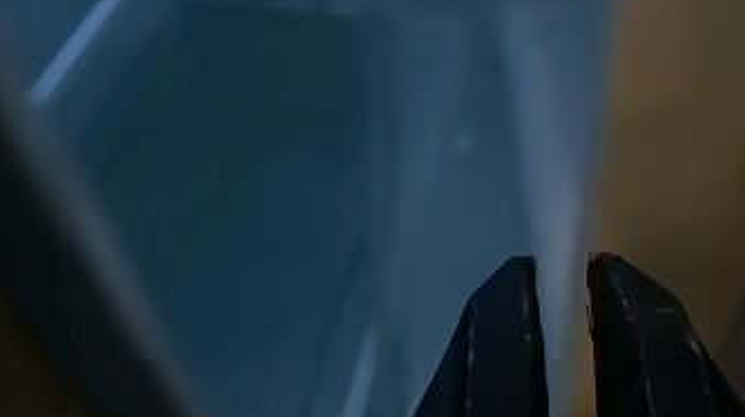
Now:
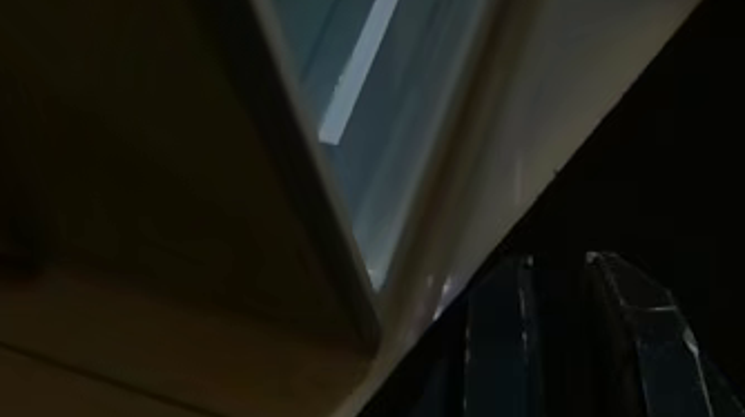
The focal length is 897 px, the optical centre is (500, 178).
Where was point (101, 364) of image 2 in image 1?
out of view
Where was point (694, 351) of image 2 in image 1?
on the gripper
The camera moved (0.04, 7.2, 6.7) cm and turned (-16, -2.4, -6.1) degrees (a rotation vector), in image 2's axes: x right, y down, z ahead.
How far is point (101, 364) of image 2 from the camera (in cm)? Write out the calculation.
Same point in image 1: out of view, so can't triangulate
Estimated depth ≈ 74.1 cm
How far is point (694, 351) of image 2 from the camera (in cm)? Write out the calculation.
Same point in image 1: it moves with the camera, so can't triangulate
Estimated depth ≈ 8.5 cm
